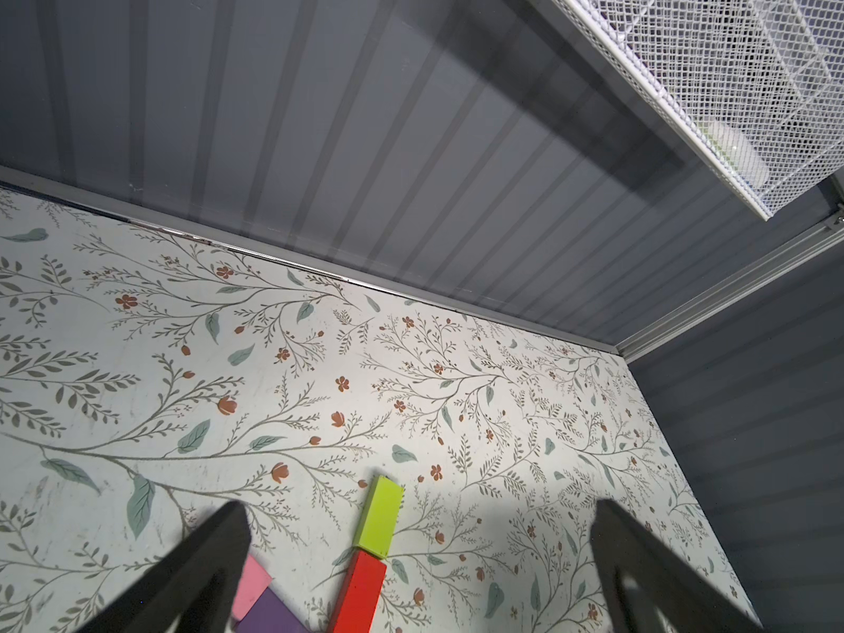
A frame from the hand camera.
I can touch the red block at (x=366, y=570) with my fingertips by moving 42 mm to the left, 224 mm down and 113 mm forward.
